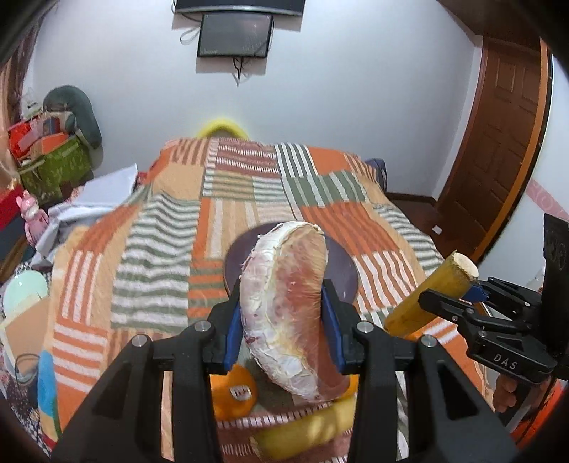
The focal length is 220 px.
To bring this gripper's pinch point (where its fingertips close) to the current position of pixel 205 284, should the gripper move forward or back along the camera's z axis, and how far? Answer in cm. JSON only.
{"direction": "forward", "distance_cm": 14.3}

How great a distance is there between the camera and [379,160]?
4.616ft

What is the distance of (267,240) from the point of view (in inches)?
3.92

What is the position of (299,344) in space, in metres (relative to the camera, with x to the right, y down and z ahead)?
(0.007, 0.053, 0.091)

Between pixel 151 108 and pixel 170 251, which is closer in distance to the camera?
pixel 170 251

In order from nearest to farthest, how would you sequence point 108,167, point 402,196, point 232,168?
point 232,168 < point 108,167 < point 402,196

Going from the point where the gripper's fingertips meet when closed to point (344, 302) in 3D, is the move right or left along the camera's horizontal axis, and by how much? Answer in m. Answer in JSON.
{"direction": "right", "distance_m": 0.028}

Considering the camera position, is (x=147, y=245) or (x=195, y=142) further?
(x=195, y=142)

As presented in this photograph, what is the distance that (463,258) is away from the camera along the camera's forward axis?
139 millimetres

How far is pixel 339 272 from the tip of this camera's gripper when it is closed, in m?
0.210

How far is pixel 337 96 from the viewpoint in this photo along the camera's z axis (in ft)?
3.981

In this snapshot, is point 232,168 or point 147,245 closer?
point 147,245

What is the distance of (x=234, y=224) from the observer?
405mm

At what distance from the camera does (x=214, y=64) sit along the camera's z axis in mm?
947

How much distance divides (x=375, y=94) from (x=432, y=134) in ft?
2.410

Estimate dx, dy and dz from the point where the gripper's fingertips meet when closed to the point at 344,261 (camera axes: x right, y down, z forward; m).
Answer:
(0.093, 0.016, 0.202)

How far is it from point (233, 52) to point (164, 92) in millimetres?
473

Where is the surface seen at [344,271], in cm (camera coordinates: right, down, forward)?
(9.0, 6.4, 32.1)

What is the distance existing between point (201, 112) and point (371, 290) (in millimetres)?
1313

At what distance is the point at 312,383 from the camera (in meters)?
0.085

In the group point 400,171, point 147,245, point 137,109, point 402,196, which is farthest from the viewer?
point 402,196

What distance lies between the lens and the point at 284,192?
53.6 cm

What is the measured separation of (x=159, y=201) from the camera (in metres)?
0.362

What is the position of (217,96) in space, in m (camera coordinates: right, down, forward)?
(-0.407, -0.792, 1.082)

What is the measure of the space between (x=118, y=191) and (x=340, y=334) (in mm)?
782

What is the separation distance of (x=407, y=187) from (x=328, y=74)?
1.296m

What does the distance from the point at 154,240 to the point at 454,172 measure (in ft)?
7.678
